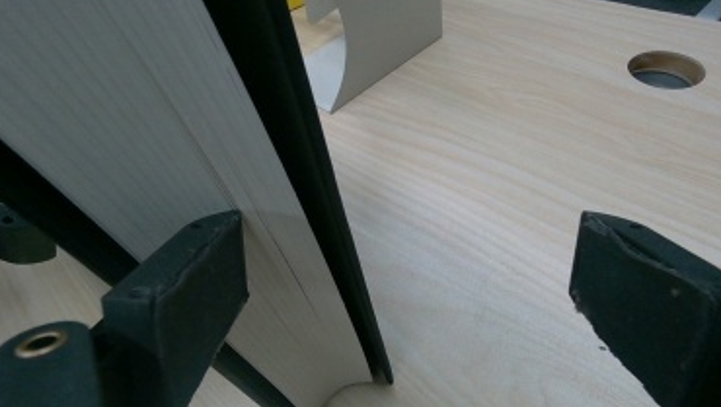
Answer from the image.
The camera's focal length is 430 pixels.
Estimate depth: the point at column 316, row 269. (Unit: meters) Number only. 0.122
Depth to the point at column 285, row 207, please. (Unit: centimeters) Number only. 10.0
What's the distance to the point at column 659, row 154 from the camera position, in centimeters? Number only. 25.3
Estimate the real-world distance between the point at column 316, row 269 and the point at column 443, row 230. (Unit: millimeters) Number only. 135
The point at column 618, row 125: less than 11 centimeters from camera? No
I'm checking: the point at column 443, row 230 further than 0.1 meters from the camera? Yes
